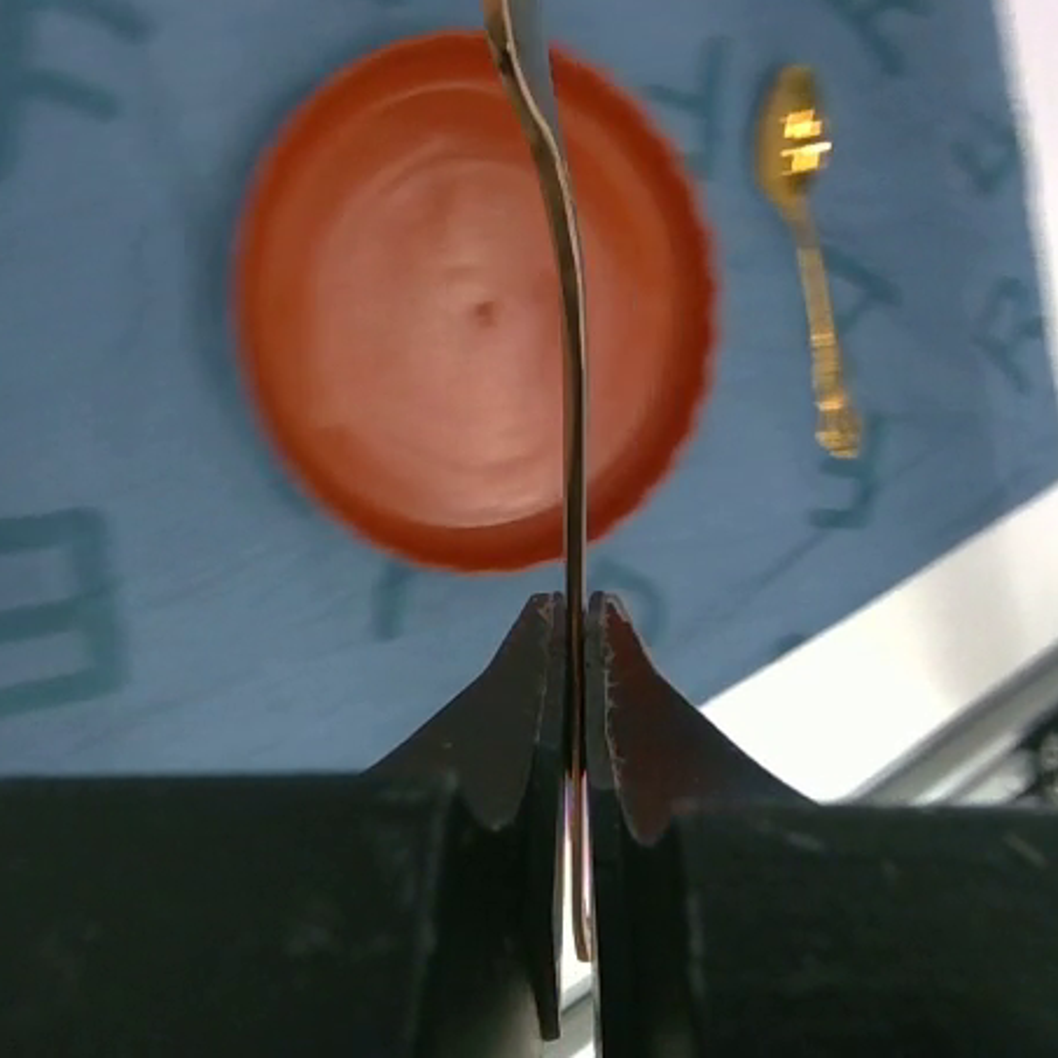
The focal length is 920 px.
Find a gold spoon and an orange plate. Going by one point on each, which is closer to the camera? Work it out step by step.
Gold spoon: pixel (795, 145), depth ≈ 36.8 cm
Orange plate: pixel (400, 311), depth ≈ 30.2 cm
Comparison: 30.2 < 36.8
Answer: orange plate
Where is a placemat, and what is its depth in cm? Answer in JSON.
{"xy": [73, 573], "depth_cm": 26.4}
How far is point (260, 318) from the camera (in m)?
0.275
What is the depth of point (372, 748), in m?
0.317
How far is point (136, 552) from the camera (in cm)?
27.2
